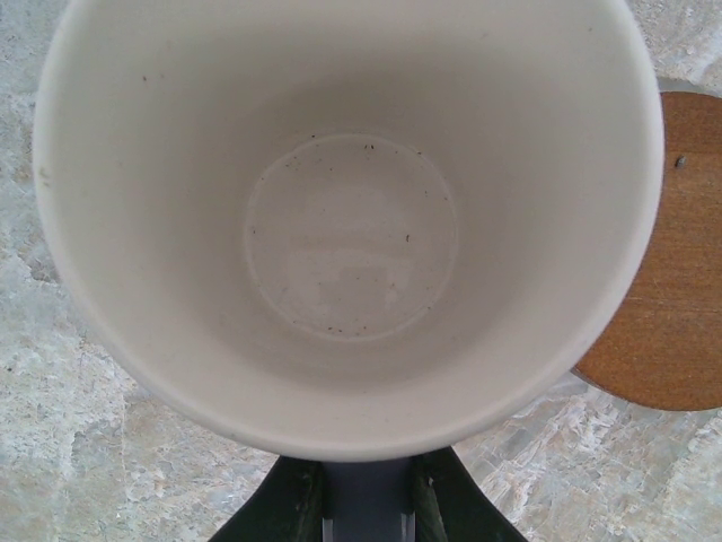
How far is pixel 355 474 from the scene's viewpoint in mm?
77

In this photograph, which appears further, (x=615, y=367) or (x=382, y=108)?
(x=615, y=367)

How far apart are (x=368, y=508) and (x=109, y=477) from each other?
0.405 feet

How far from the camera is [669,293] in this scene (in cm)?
14.8

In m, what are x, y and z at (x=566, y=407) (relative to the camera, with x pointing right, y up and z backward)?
(0.074, -0.048, -0.157)

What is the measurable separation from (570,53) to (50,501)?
204 mm

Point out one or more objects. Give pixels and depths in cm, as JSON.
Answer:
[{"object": "table", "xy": [90, 452], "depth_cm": 15.6}, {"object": "brown wooden coaster", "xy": [676, 260], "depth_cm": 14.8}]

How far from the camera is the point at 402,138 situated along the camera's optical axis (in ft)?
0.43

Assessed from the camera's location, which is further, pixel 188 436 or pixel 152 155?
pixel 188 436

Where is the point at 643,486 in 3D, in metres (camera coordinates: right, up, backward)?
(0.102, -0.076, -0.156)

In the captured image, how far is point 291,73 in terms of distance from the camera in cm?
10.6

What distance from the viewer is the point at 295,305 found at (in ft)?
0.43

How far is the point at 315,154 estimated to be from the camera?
0.14 metres

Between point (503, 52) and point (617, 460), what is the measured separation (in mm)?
146

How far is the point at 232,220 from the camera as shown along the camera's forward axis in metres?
0.12

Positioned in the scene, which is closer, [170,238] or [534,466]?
[170,238]

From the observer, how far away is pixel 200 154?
10.0cm

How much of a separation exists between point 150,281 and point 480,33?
0.08 metres
